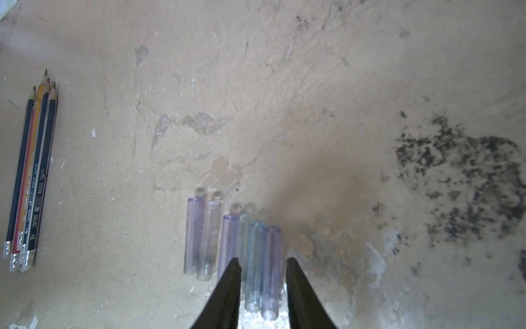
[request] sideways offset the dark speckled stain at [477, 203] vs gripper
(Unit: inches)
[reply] Around 3.9 inches to the right.
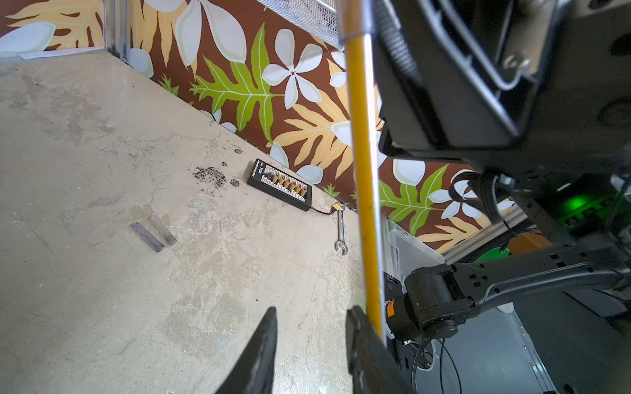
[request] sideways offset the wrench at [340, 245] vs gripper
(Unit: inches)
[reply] Around 2.3 inches to the right.
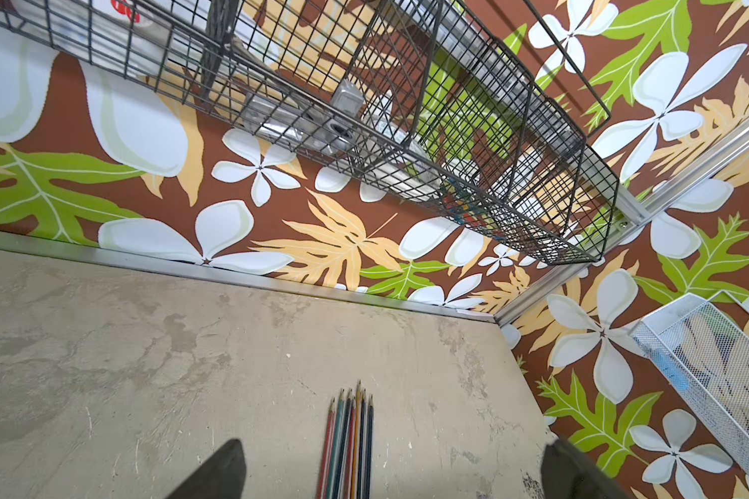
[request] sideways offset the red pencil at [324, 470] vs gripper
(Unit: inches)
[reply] Around 3.3 inches to the left.
